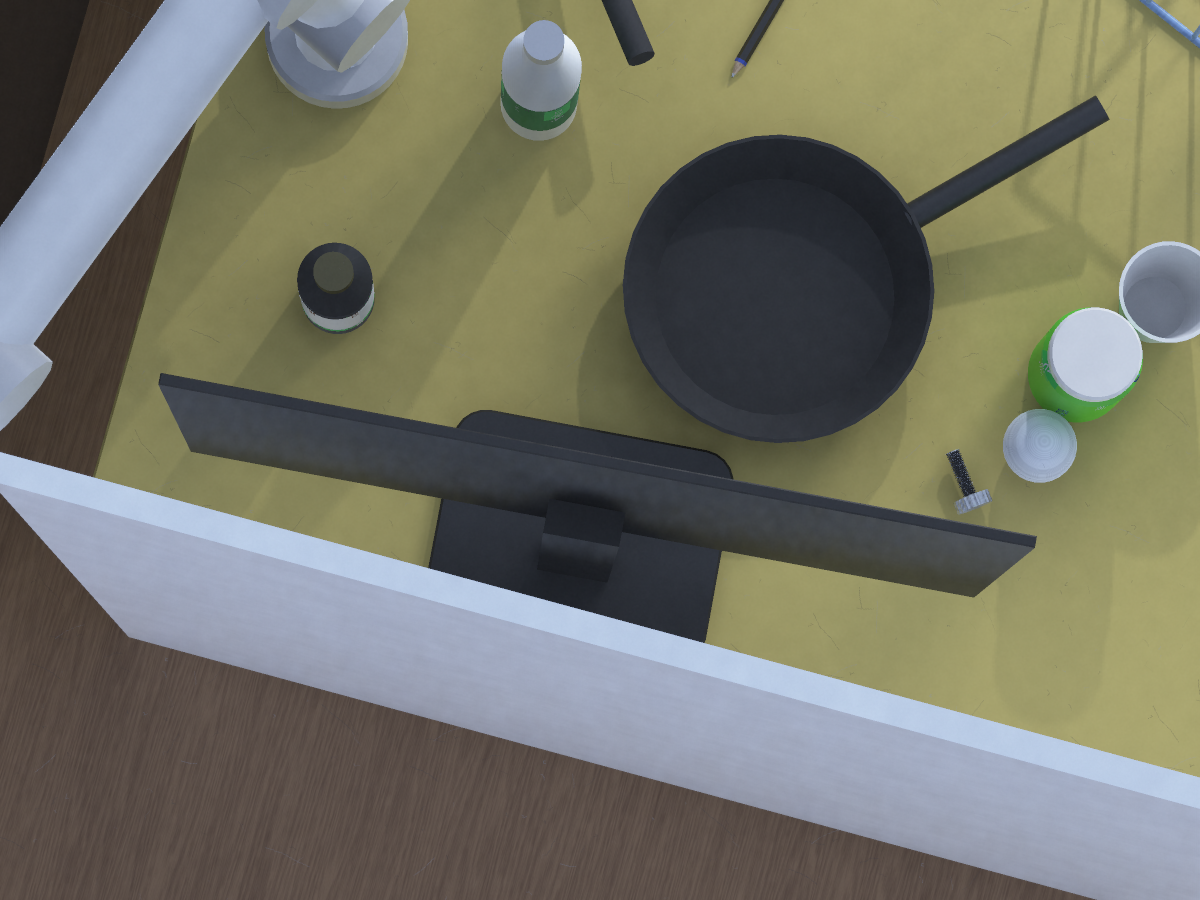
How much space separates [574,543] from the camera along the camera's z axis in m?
3.267

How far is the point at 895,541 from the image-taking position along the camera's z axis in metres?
3.127

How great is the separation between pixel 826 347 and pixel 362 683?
681 millimetres

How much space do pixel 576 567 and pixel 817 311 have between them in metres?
0.292

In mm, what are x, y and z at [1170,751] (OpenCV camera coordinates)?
(440, 232, 3511)

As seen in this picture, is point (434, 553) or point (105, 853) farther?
point (105, 853)

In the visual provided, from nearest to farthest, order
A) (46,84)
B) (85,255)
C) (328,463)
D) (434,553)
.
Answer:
(85,255), (328,463), (434,553), (46,84)

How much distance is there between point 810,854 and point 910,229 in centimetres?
92.1

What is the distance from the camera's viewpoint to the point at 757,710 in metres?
3.177

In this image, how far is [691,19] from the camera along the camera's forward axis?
357.0cm

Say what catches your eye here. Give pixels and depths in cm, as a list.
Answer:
- cup (1162, 292): 355.1 cm
- monitor (588, 505): 325.1 cm

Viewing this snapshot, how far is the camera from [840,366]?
3.536 metres

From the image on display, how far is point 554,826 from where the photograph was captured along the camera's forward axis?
4251 mm

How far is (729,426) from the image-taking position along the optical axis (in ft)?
11.459

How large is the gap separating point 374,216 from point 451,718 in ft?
2.492

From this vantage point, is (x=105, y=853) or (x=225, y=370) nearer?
(x=225, y=370)

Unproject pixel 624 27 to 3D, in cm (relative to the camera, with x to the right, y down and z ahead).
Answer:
(1.9, -32.4, 349.6)

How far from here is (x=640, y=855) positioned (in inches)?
167.32
